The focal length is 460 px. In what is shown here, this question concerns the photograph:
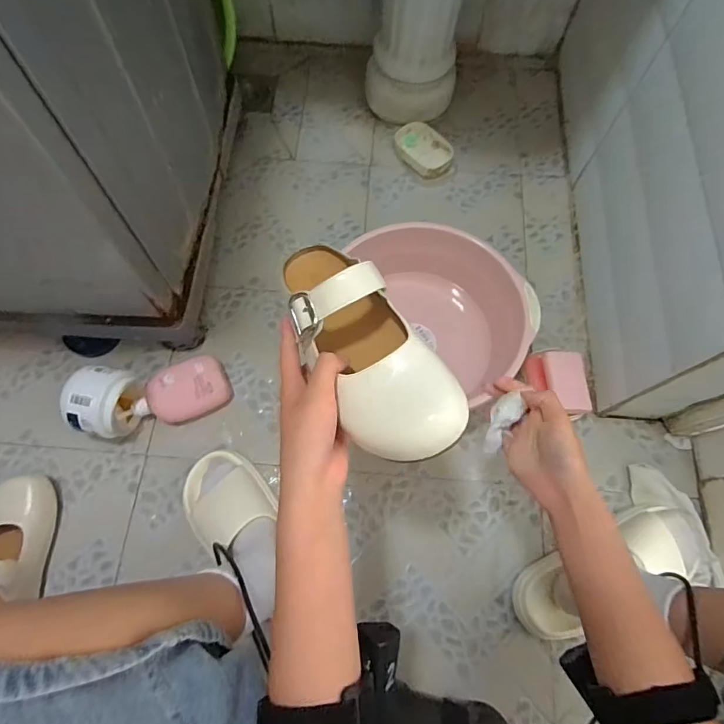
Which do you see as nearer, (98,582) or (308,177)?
(98,582)

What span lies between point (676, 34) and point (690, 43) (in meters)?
0.044

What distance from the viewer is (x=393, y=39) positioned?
815 mm

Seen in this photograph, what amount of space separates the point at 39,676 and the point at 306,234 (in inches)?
29.59

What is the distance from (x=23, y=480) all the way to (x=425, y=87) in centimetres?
97.7

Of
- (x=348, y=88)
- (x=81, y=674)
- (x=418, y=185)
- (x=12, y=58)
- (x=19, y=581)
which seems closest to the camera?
(x=81, y=674)

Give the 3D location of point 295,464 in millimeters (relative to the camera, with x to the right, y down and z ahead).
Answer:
(-48, 74, 331)

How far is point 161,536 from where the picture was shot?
2.224ft

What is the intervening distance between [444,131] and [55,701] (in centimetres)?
102.0

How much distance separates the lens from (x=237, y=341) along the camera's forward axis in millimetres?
802

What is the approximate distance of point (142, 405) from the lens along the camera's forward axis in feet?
2.317

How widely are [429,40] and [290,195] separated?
372 millimetres

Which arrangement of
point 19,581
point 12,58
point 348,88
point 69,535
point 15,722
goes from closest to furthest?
point 15,722 → point 12,58 → point 19,581 → point 69,535 → point 348,88

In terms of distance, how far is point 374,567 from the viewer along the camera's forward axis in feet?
2.192

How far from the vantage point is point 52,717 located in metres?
0.240

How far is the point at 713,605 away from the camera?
0.443 m

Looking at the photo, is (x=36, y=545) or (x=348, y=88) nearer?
(x=36, y=545)

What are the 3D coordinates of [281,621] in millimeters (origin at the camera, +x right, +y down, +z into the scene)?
(-54, 175, 311)

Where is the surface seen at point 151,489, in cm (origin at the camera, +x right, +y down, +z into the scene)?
(-31.9, 19.4, 70.1)

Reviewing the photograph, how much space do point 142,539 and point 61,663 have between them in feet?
1.490

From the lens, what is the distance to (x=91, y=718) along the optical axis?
0.837 feet

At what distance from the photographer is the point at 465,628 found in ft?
2.094

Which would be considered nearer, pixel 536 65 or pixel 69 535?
pixel 69 535
